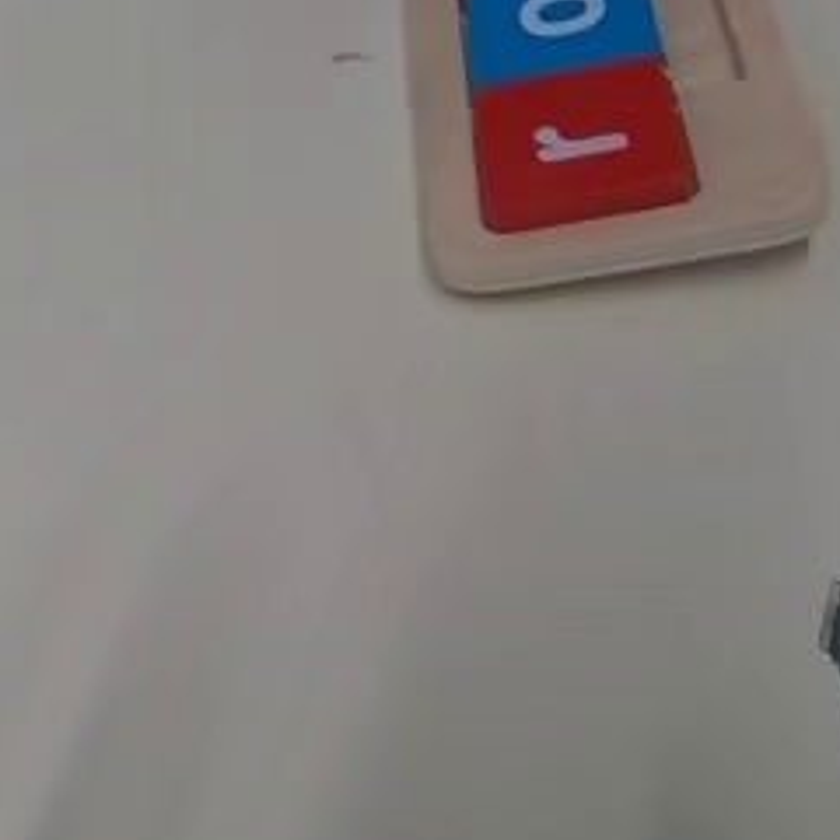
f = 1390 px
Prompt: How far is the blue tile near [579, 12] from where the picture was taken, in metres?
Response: Roughly 0.230 m.

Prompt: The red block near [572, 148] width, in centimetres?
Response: The red block near [572, 148]: about 3.2 cm.

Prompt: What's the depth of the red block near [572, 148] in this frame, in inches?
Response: It's about 8.4 in away.

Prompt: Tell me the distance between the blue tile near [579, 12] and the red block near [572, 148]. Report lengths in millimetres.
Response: The distance is about 31 mm.

